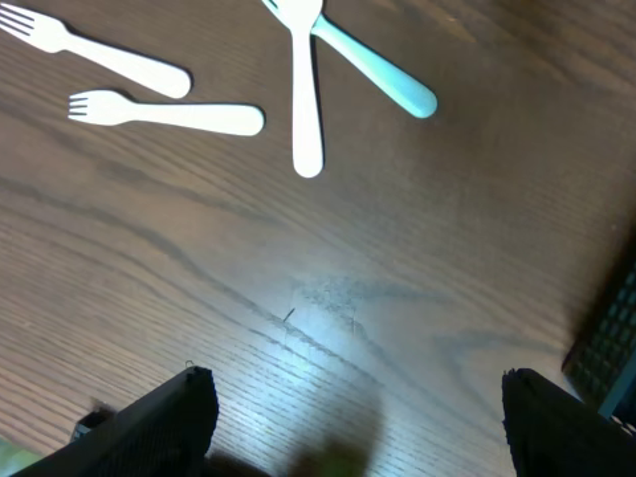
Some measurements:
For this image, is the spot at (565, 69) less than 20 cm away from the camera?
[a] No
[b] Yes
a

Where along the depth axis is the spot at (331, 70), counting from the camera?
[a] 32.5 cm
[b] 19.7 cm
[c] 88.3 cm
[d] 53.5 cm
a

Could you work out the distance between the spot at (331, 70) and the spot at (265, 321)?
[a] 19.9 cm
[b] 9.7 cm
a

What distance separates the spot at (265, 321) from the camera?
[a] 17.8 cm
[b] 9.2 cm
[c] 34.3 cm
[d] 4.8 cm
c

